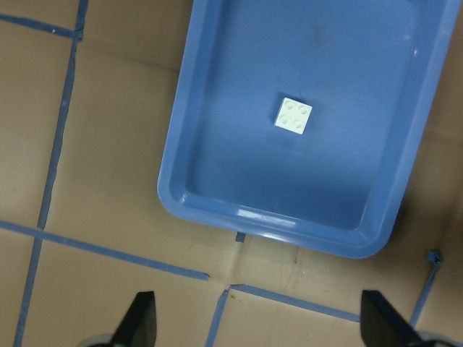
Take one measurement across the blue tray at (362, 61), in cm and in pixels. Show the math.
Physical span ≈ 26.4 cm
Edge pixels: (178, 83), (422, 132)
Apparent span = √((422 - 178)² + (132 - 83)²) = 249 px
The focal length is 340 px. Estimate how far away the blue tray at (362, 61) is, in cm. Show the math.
Depth = focal length × physical span / apparent span = 340 × 26.4 / 249 = 36.0 cm
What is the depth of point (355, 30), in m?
0.372
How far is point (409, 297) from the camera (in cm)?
41.7
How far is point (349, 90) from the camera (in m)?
0.382
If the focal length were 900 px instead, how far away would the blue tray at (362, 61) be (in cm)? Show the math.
Depth = focal length × physical span / apparent span = 900 × 26.4 / 249 = 95.4 cm
